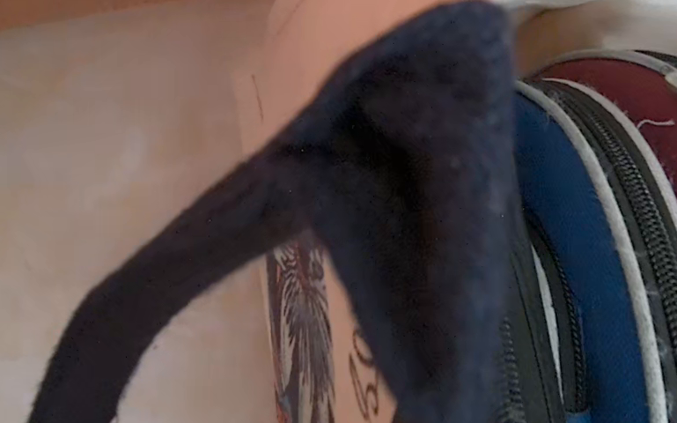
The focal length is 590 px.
farther one between the spot at [81, 81] and the spot at [673, 327]: spot at [81, 81]
dist the spot at [8, 305] to the spot at [49, 248] (cm): 2.8
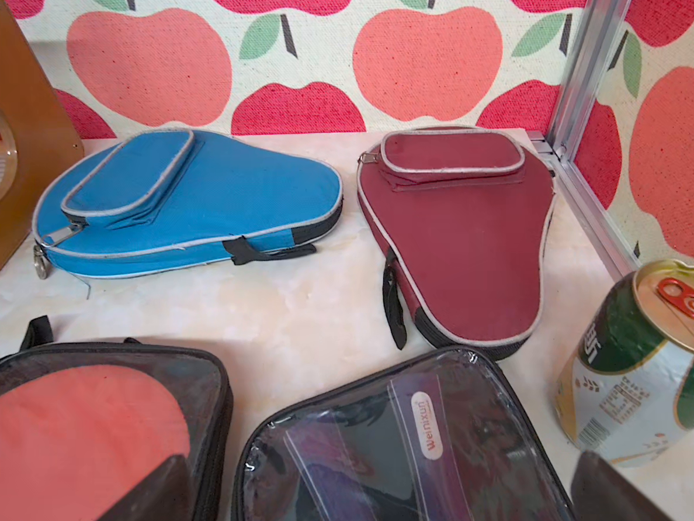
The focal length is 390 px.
farther one between the green can at [665, 364] and the light-blue case at [184, 206]: light-blue case
dist the maroon case at [463, 237] to the green can at [665, 364] (cm): 17.5
